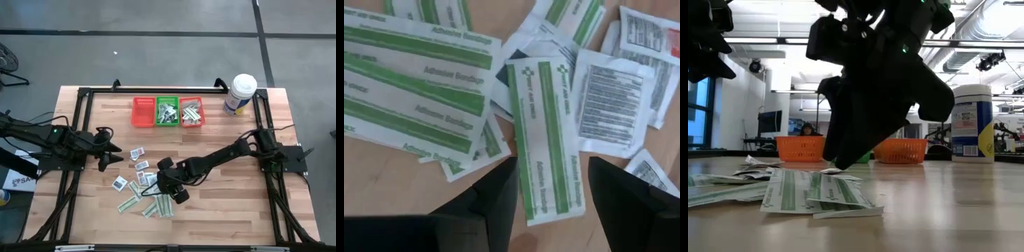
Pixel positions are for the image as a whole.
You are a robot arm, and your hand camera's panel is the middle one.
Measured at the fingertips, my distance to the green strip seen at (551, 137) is 2.1 cm.
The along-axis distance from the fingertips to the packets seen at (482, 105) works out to 1.6 cm.
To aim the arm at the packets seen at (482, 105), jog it 3.7 cm to the left and 2.5 cm up.
